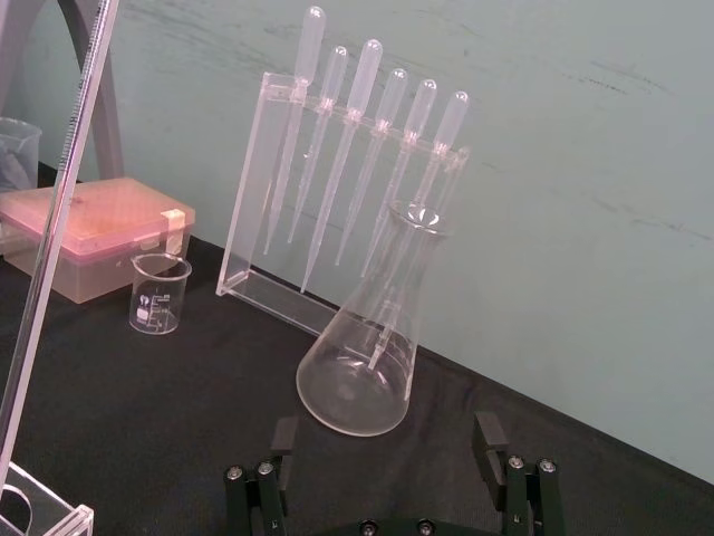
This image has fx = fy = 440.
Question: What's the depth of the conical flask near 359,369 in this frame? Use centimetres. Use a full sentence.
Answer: The camera is separated from the conical flask near 359,369 by 30.0 centimetres.

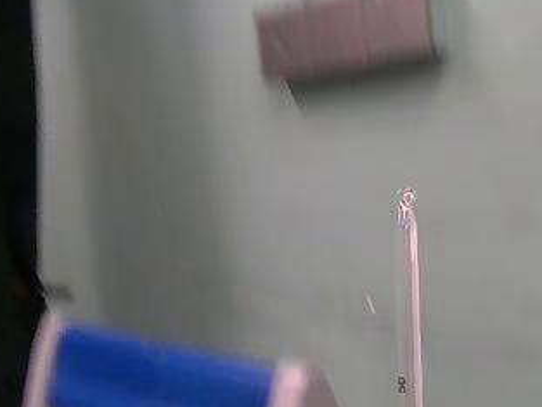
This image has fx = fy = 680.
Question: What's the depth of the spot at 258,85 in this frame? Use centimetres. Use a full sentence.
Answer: The camera is separated from the spot at 258,85 by 94.5 centimetres.

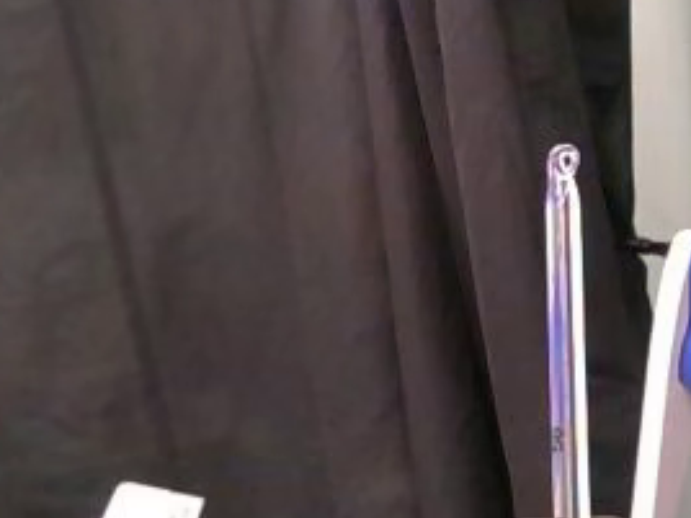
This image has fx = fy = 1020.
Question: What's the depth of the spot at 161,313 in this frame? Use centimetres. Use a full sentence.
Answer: The camera is separated from the spot at 161,313 by 120.8 centimetres.

